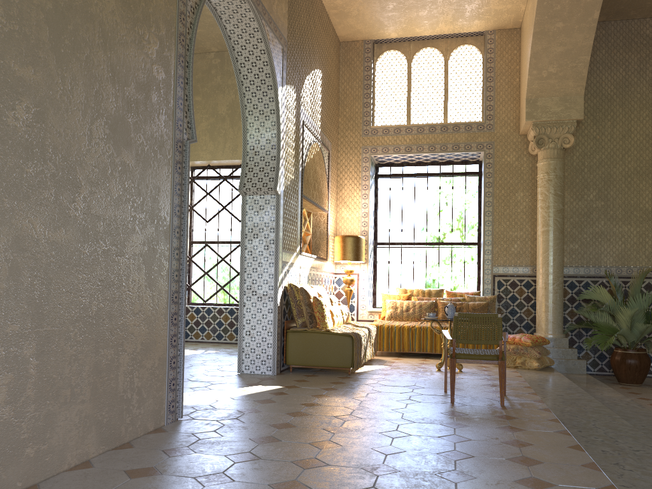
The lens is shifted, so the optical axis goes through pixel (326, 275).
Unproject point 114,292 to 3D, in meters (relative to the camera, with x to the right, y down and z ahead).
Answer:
(-1.89, 0.15, 5.04)

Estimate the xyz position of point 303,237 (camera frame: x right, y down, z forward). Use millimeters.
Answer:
(-501, -847, 12500)

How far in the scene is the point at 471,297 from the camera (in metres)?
13.4

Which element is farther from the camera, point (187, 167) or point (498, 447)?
point (187, 167)

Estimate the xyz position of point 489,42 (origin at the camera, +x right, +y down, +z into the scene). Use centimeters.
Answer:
(404, -574, 1390)

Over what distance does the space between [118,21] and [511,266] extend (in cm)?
1086

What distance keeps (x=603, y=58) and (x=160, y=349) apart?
12610 mm

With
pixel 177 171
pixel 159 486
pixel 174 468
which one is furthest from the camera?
pixel 177 171

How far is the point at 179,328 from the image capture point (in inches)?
246

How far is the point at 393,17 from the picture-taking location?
1337 cm

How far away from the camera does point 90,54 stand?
467 cm

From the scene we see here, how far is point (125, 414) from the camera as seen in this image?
523cm

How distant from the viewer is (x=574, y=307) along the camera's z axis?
13286 mm

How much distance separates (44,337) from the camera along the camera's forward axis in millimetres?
4180

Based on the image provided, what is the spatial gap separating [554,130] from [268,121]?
264 inches

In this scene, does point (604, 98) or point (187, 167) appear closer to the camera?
point (187, 167)

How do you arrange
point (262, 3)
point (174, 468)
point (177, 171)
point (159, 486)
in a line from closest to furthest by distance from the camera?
point (159, 486)
point (174, 468)
point (177, 171)
point (262, 3)

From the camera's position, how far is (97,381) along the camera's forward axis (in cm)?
481

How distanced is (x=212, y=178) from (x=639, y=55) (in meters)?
11.2

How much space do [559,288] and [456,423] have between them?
7.39 metres

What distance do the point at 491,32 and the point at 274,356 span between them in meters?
9.86

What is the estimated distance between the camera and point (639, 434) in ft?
19.8

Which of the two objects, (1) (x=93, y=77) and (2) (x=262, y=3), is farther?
(2) (x=262, y=3)
